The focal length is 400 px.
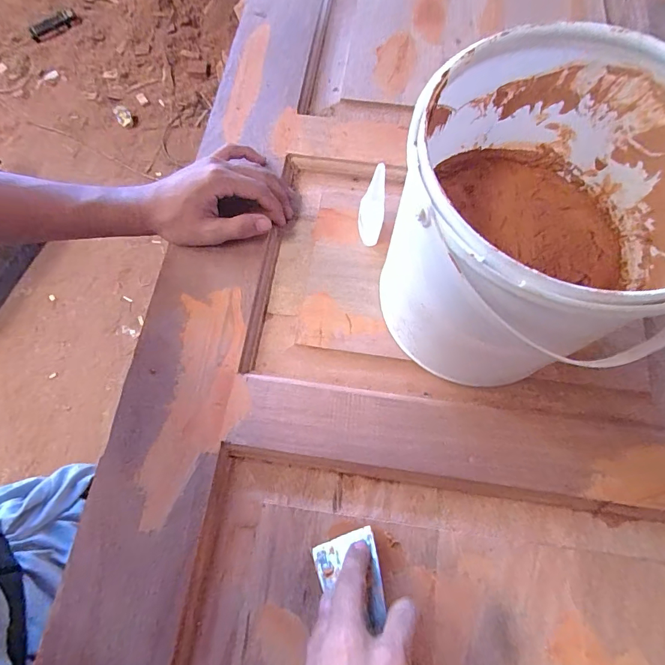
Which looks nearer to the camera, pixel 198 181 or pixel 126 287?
pixel 198 181

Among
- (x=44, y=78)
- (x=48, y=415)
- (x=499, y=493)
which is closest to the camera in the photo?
(x=499, y=493)

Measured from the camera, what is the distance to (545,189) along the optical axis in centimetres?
32.1

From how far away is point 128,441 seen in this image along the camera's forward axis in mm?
334

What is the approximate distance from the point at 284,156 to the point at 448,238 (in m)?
0.300

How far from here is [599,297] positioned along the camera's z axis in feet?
0.586

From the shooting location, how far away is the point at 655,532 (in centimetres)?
32.0

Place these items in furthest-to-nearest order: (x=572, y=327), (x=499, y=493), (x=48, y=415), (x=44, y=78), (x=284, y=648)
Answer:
1. (x=44, y=78)
2. (x=48, y=415)
3. (x=499, y=493)
4. (x=284, y=648)
5. (x=572, y=327)

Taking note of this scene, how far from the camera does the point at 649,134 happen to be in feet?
0.858

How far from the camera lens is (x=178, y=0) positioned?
1.945m

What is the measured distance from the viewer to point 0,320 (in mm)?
1546

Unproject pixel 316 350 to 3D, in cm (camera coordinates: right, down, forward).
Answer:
(-1.5, 1.7, 37.0)

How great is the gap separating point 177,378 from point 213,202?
0.539 ft

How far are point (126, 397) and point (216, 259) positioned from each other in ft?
0.496

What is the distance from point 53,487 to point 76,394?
4.020 ft

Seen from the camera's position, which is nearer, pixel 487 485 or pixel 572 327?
pixel 572 327

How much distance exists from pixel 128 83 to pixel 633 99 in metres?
2.336

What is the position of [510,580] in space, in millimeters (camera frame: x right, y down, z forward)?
(136, 189, 304)

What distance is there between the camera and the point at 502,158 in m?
0.328

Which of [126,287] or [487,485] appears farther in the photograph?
[126,287]

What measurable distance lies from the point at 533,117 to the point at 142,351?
0.372 meters

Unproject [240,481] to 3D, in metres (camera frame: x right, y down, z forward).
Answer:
(-0.077, 0.126, 0.337)

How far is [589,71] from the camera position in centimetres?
25.4
